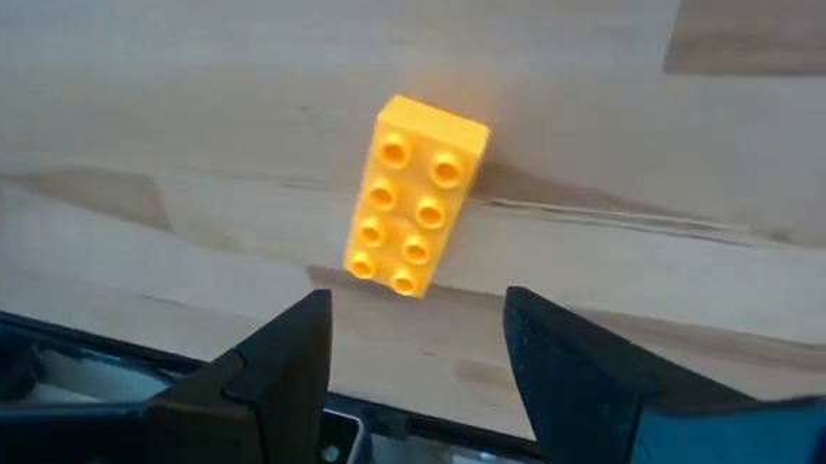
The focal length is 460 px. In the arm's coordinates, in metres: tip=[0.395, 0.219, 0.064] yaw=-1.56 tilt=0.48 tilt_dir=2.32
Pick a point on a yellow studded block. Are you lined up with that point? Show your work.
Yellow studded block: pixel (429, 143)
Where the gripper would land: (466, 202)
Offset right in the picture ≈ -0.014 m
Offset up in the picture ≈ 0.017 m
Picture right, in the arm's axes = (cos(yaw), sin(yaw)) = (cos(-1.56), sin(-1.56)) = (0.011, -1.000)
Picture up, in the arm's axes = (-sin(yaw), cos(yaw)) = (1.000, 0.011)
Move = offset right × picture right + offset up × picture up = -0.014 × (0.011, -1.000) + 0.017 × (1.000, 0.011) = (0.017, 0.014) m
Target = tip + move = (0.395, 0.219) + (0.017, 0.014) = (0.412, 0.233) m
Length of the move = √(0.017² + 0.014²) = 0.022 m
Lined up (within 0.02 m)? 0.022 ≥ 0.02, so no
